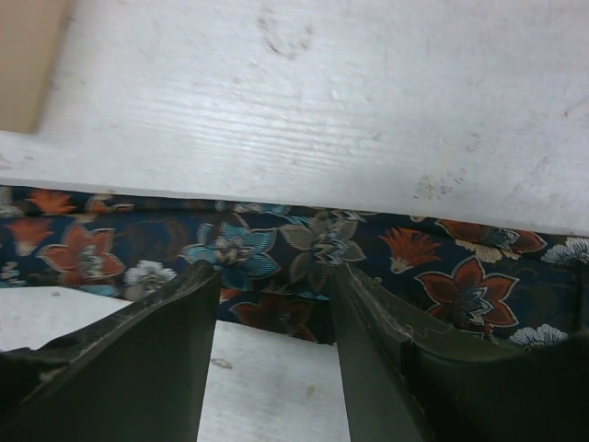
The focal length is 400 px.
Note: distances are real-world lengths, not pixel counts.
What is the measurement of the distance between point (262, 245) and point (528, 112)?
11.5cm

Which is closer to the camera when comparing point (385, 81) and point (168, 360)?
point (168, 360)

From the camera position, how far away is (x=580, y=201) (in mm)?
157

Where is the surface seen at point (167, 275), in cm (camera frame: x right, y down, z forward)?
(-5.3, 2.3, 16.6)

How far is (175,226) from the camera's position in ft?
0.538

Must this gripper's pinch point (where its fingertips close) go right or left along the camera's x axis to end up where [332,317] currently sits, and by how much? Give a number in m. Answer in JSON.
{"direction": "right", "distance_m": 0.023}

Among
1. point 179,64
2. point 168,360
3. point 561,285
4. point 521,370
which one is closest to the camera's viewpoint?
point 521,370

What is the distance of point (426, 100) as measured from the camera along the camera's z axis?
16.0 centimetres

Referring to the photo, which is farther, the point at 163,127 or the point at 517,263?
the point at 163,127

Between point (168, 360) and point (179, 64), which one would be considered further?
point (179, 64)

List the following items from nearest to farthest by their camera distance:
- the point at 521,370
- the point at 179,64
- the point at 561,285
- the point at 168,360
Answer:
the point at 521,370, the point at 168,360, the point at 561,285, the point at 179,64

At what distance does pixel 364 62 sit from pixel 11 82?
145 millimetres

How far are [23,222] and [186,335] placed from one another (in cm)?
11.9

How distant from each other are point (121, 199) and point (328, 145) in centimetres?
9.2

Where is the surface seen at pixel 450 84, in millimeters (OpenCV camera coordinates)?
(61, -54, 158)

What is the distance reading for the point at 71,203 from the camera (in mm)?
174

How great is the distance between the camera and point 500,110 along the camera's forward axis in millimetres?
157

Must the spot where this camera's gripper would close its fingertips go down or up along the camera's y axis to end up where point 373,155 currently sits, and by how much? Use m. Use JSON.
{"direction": "up", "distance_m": 0.045}

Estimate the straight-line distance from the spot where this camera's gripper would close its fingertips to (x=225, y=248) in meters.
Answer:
0.024

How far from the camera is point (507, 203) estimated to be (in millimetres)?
160

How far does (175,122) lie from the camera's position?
0.173 metres

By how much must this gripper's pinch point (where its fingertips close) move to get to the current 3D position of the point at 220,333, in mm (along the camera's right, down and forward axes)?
(-26, 33, 31)

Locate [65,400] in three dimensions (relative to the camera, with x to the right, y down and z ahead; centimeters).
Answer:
(-2.9, 2.3, 4.9)

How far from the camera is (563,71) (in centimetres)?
15.3

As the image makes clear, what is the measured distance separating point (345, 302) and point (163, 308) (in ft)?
0.178

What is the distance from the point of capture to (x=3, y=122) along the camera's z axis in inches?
6.39

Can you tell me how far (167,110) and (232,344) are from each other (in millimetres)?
108
